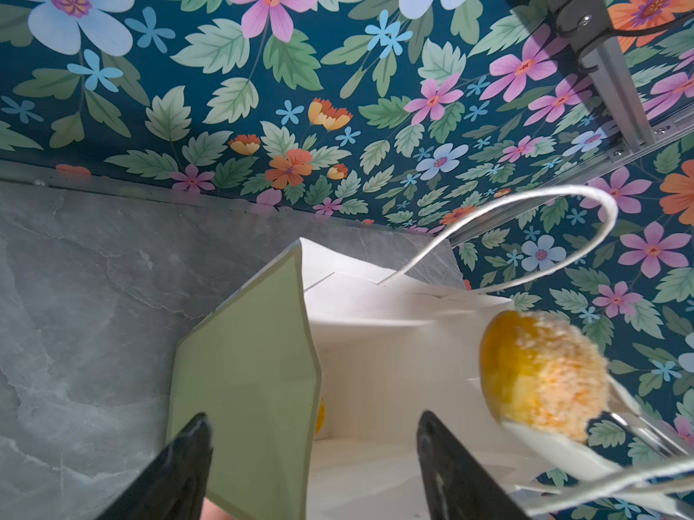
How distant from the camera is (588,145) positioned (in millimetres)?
615

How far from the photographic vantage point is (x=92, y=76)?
0.24 m

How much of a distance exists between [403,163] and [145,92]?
37.6 centimetres

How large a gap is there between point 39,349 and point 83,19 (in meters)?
0.27

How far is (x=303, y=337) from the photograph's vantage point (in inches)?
5.04

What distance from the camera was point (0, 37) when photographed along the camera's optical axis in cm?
19.6

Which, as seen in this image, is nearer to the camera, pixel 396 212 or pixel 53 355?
pixel 53 355

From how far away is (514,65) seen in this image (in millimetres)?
383

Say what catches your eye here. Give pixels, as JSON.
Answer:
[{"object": "green side wall", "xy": [251, 361]}]

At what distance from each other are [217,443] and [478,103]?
48.3cm

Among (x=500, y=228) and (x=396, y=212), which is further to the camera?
(x=500, y=228)

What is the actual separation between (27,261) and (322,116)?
0.35 metres

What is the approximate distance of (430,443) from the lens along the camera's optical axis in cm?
8.7

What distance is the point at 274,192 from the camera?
0.47 metres

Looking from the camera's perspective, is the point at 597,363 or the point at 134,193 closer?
the point at 597,363

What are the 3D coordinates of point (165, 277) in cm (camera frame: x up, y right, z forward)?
(-1.9, -22.0, 32.7)

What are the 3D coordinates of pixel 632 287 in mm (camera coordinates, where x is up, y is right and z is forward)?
(-52, 560, 637)

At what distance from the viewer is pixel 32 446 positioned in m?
0.21
